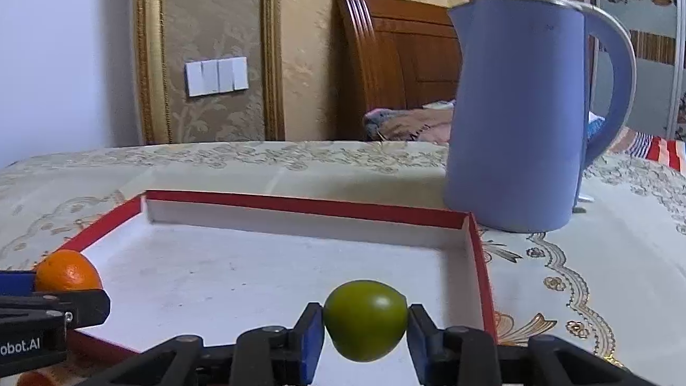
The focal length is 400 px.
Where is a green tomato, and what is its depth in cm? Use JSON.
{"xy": [365, 316], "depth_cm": 13.0}
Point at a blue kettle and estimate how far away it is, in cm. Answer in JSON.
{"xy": [521, 149], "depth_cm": 34.0}
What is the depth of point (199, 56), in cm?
88.8
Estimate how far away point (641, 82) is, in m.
2.579
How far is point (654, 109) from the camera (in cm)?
255.0
